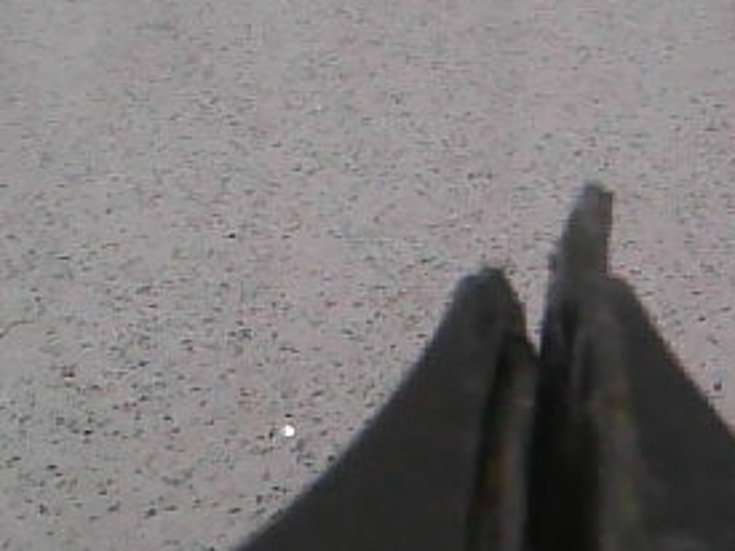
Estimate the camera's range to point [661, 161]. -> It's roughly 49.3 cm from the lens.
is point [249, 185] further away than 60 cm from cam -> No
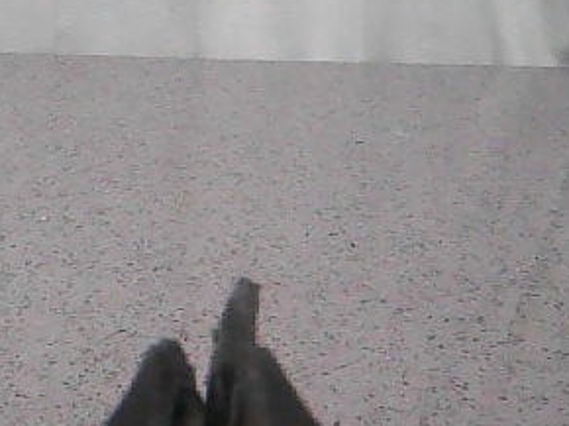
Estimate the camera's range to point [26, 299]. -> It's roughly 45.6 cm from the lens.
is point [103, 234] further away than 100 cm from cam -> No
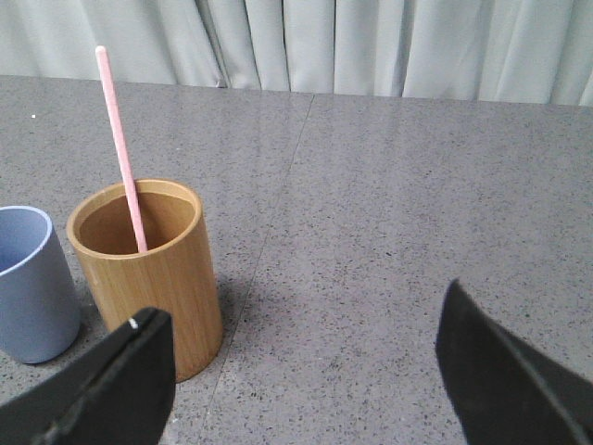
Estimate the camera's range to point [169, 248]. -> It's roughly 26.9 cm from the lens.
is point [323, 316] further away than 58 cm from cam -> No
